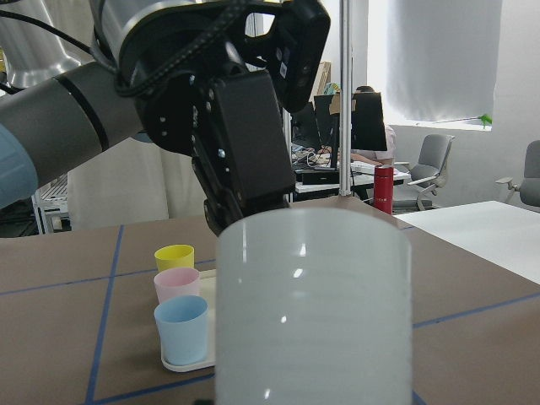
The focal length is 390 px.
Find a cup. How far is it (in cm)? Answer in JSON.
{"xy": [186, 325], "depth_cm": 53.6}
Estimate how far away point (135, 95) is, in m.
0.236
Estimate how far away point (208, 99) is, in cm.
20.3
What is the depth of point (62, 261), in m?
0.978
